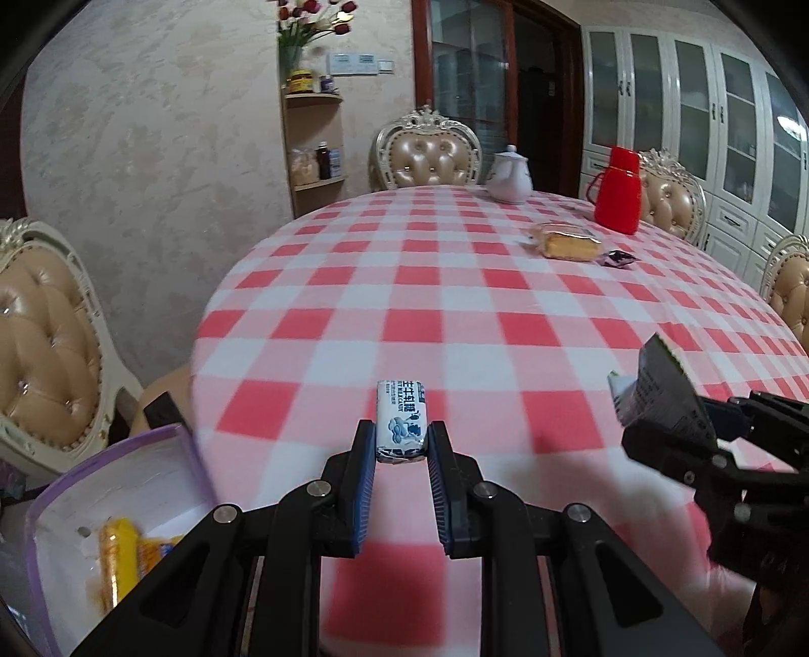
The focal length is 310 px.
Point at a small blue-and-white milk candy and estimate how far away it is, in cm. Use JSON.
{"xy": [401, 424], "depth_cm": 11.9}
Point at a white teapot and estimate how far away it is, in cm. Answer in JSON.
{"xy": [511, 176], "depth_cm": 67.1}
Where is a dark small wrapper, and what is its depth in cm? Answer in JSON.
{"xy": [618, 258], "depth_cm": 40.9}
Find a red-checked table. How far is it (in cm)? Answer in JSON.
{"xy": [455, 282], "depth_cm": 36.2}
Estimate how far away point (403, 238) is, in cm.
50.1
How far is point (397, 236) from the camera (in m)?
0.512
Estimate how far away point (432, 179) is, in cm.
130.9
